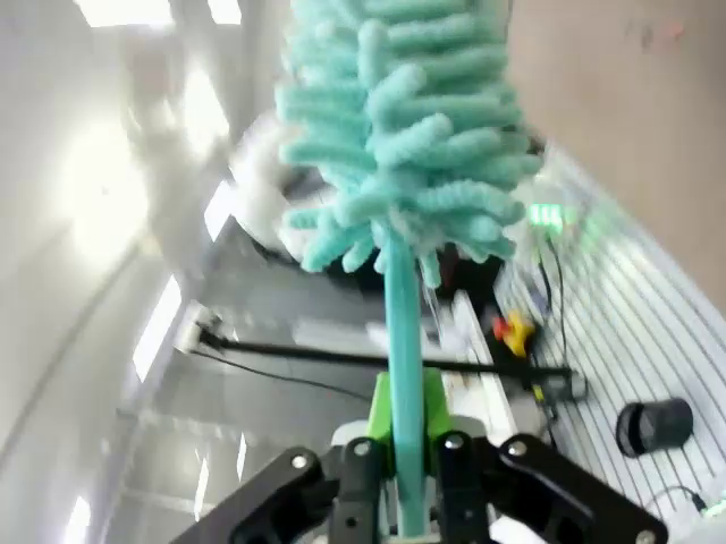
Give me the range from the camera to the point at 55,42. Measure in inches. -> 51.6 inches from the camera.
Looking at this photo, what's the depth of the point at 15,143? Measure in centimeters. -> Around 125.4 centimeters.
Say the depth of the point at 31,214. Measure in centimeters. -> 145.7 centimeters, roughly.
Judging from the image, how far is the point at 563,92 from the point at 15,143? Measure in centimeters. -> Around 194.4 centimeters, point to point.
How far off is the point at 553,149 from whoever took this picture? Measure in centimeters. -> Depth: 87.1 centimeters.
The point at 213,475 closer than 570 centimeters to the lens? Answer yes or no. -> yes
